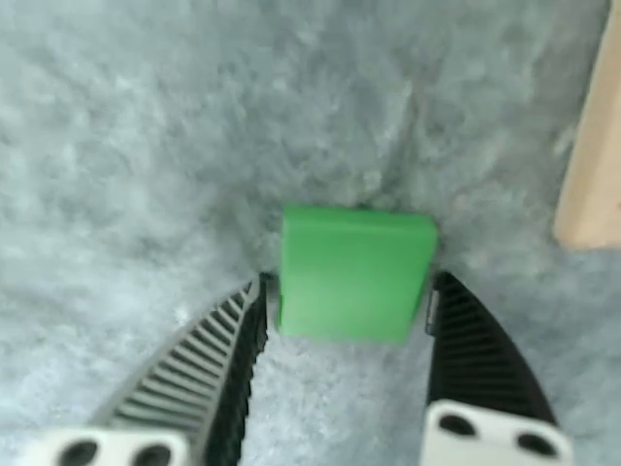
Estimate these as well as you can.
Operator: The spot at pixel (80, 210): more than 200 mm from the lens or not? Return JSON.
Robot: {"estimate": false}
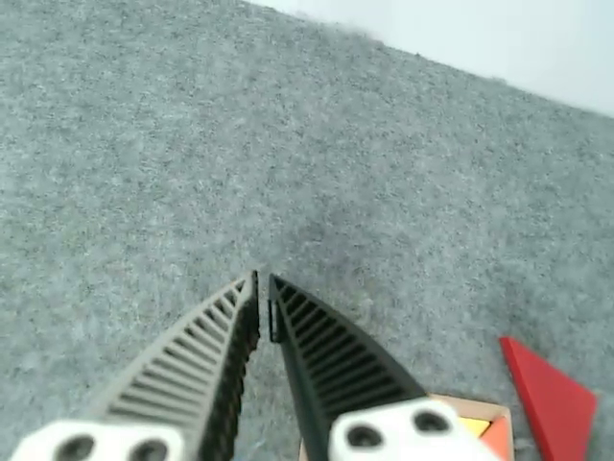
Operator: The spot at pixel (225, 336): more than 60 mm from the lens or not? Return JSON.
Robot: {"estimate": true}
